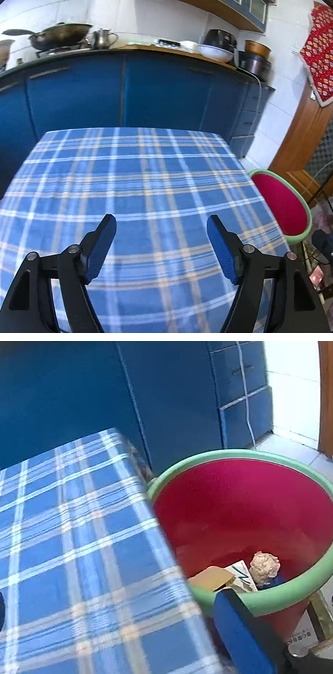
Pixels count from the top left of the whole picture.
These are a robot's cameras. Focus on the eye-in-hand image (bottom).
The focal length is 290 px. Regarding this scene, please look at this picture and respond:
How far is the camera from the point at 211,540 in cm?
48.5

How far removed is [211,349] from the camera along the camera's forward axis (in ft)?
3.172

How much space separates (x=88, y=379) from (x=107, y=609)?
69.9 cm

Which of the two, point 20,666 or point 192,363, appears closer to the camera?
point 20,666

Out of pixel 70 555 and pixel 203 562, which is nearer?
pixel 70 555

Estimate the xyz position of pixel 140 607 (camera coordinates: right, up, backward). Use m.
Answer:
(-0.018, -0.078, -0.216)

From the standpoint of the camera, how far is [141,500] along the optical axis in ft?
1.041

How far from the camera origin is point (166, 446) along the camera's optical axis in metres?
1.028

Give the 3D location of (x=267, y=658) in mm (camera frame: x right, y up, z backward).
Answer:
(31, -43, -72)

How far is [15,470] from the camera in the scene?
18.08 inches

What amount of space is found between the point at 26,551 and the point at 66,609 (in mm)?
103

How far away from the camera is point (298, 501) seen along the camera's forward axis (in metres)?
0.377

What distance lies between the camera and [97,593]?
23.2 cm

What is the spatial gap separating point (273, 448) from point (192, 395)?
1.840 feet

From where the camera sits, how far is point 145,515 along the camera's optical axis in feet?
0.977

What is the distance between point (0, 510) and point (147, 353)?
2.262 ft

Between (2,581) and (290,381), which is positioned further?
(290,381)
